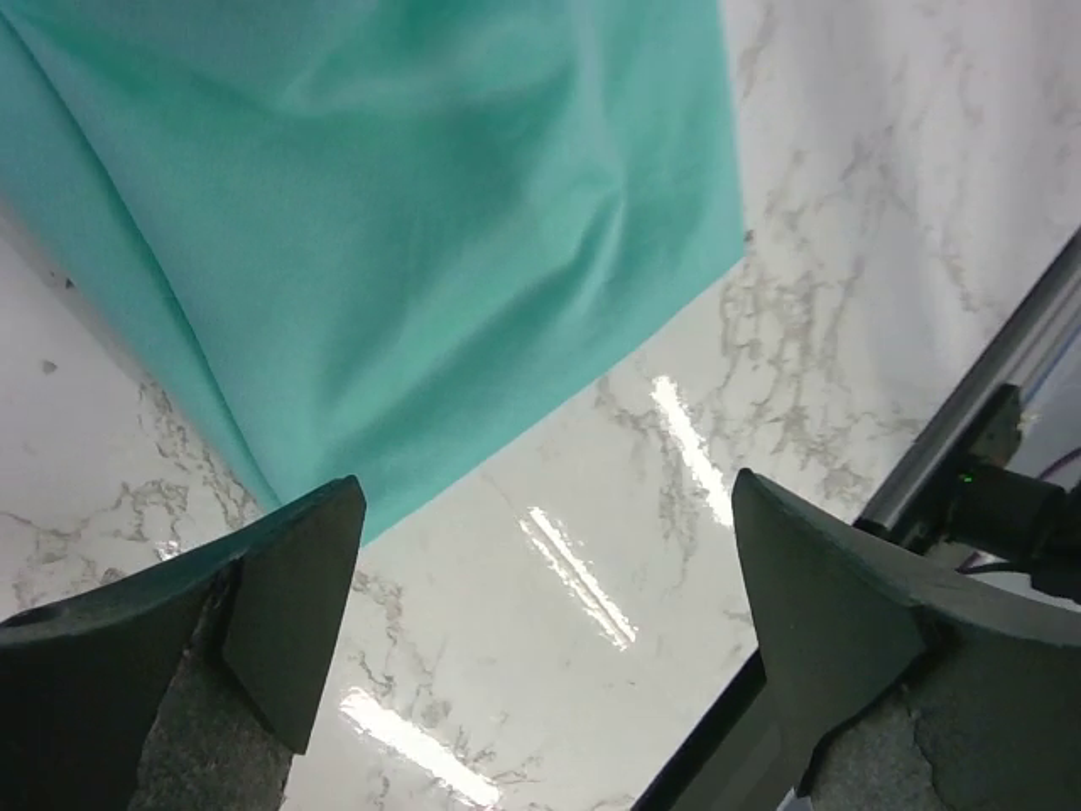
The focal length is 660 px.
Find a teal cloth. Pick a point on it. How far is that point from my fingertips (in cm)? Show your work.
Where the fingertips would meet: pixel (542, 491), depth ≈ 14.9 cm
Teal cloth: pixel (374, 227), depth ≈ 19.9 cm
Ahead = object depth - fingertip depth = 19.9 - 14.9 = 5.0 cm
Right of the fingertips ≈ -5.1 cm
Down from the fingertips ≈ -7.3 cm
Straight-line distance = √(ahead² + right² + down²) = √(5.0² + (-5.1)² + (-7.3)²) = 10.2 cm
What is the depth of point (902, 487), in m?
0.459
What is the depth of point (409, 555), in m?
0.244
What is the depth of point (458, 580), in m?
0.259
